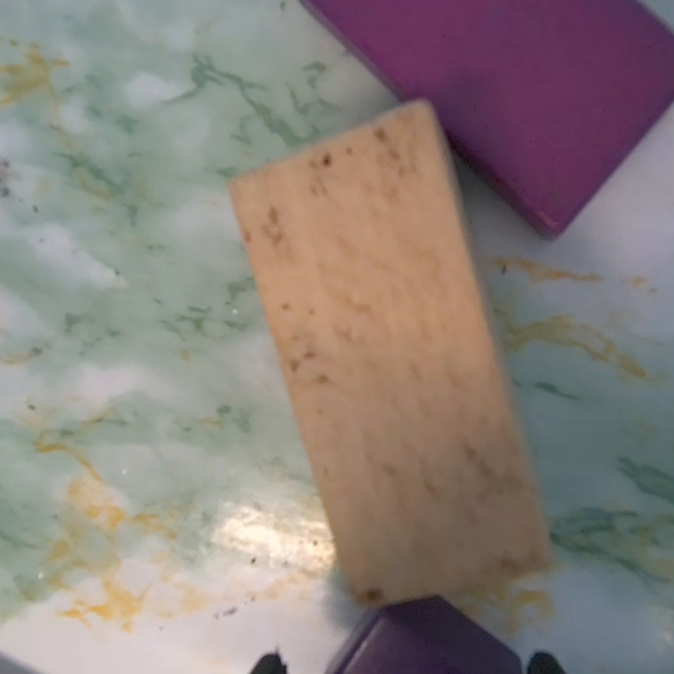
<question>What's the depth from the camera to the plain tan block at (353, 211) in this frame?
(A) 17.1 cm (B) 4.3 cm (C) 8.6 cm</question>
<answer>(C)</answer>
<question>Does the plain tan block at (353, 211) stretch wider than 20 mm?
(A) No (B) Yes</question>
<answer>(B)</answer>
